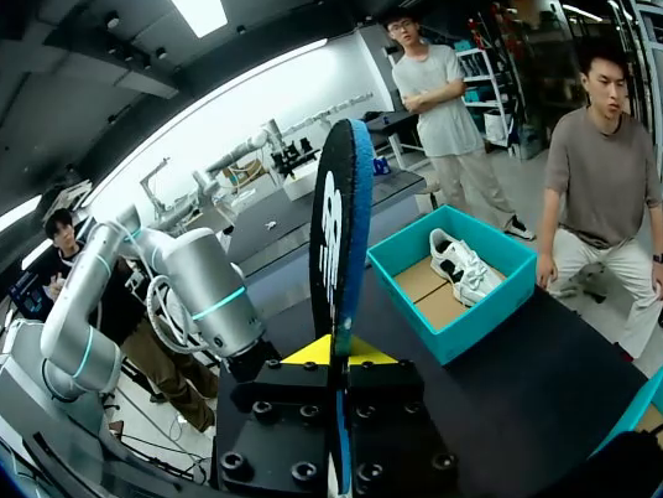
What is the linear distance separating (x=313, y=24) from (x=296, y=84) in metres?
1.298

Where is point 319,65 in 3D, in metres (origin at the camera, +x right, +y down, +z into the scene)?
(-0.249, -3.361, 3.906)

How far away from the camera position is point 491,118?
101.80 inches

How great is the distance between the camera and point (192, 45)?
266.8 centimetres

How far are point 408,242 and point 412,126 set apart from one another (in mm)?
3127

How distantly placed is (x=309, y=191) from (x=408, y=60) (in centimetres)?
120.7

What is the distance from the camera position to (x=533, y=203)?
182.4 centimetres

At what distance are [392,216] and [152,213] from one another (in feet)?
15.578

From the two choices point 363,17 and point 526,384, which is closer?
point 526,384

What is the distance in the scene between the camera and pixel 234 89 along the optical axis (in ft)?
12.280

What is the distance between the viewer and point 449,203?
169.0 centimetres

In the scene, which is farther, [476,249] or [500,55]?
[500,55]

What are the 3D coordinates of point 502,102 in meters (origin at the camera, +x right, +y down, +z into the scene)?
(2.075, -1.776, 2.280)

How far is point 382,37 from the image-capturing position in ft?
12.146

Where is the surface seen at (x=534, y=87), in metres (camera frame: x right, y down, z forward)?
(2.651, -2.101, 2.106)

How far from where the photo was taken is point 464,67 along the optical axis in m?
2.433

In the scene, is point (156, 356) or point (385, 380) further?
point (156, 356)

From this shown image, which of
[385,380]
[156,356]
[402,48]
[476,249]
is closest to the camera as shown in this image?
[385,380]

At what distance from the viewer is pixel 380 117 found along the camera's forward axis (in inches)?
152.63

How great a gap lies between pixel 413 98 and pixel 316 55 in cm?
372.7

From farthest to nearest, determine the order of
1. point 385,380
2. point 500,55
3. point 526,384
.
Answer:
point 500,55 > point 526,384 > point 385,380

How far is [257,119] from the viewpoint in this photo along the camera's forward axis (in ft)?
13.410

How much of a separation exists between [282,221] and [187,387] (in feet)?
4.375
